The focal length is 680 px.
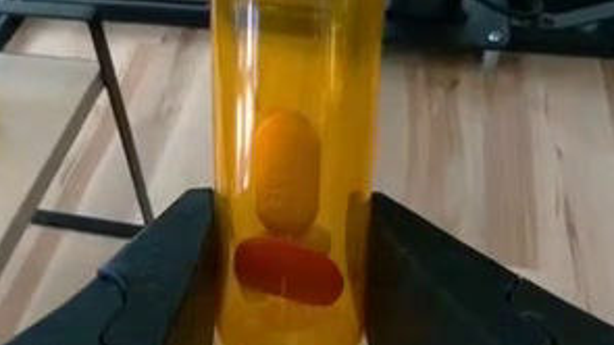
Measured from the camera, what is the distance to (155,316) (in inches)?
2.58

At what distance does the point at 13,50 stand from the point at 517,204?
43.0 centimetres

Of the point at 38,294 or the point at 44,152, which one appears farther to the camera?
the point at 38,294

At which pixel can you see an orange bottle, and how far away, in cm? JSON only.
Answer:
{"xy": [292, 144], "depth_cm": 9.1}

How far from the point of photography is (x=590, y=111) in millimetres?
500

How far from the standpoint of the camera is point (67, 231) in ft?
1.452

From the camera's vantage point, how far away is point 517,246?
429 millimetres

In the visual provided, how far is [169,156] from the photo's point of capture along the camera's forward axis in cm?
48.4

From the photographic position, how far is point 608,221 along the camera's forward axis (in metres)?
0.439

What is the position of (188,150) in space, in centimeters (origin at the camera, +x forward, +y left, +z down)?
(48.8, 8.7, -1.6)

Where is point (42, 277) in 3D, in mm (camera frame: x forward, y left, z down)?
(420, 168, 67)

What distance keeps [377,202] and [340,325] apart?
1.8cm

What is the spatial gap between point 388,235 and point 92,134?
448 millimetres

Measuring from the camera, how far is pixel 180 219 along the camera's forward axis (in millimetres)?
91

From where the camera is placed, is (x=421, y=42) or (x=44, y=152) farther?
(x=421, y=42)

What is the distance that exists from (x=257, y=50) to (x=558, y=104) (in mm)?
459

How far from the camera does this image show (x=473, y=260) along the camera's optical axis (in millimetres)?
85

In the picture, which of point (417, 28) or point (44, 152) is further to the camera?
point (417, 28)
